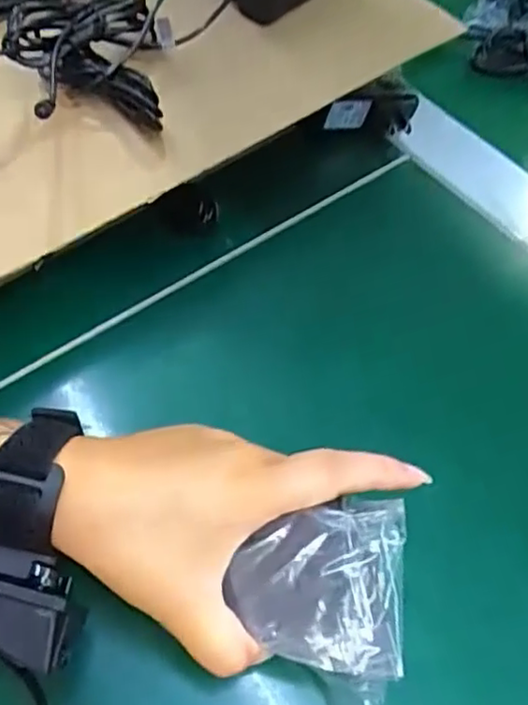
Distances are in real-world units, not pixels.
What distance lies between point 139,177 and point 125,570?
0.641 feet

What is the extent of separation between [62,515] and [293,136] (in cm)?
29.9

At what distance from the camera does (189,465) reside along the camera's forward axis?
247mm

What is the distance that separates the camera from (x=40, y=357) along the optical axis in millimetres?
351

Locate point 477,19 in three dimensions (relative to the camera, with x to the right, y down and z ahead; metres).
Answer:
(0.168, -0.267, 0.538)

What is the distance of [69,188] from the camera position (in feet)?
1.075

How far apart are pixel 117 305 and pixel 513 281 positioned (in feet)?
0.854

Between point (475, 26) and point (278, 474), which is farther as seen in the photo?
point (475, 26)

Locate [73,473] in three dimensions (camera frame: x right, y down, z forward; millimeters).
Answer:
(-74, 47, 241)

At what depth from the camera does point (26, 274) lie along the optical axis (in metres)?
0.384

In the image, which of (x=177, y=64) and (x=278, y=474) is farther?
(x=177, y=64)

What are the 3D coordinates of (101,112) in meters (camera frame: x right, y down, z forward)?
(-0.093, -0.136, 0.355)

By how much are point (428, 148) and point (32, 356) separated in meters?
0.295

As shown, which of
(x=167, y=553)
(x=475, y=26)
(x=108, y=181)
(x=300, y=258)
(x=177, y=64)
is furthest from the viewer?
(x=475, y=26)

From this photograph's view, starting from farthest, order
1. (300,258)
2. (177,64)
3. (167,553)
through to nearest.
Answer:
(300,258) > (177,64) > (167,553)

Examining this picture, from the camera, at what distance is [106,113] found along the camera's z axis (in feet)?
1.162

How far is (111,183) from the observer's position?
0.328m

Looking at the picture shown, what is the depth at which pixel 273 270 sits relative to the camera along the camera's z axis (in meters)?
0.420

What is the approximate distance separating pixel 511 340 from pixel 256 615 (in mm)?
287

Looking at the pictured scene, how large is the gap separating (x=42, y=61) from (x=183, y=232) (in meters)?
0.125

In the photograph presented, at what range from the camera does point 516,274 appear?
446 millimetres

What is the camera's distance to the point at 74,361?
14.32 inches
